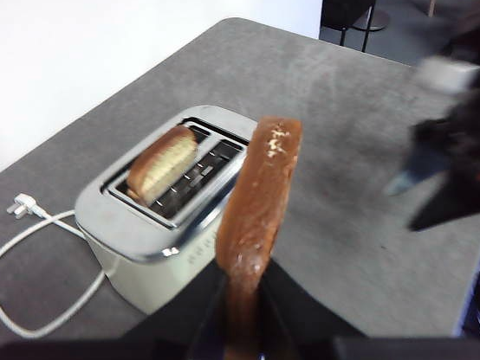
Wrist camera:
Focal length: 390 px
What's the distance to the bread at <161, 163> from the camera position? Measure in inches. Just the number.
17.7
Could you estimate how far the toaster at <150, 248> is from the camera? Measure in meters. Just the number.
0.406
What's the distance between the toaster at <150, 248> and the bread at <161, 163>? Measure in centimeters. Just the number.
10.1
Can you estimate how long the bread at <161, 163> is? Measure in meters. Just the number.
0.104
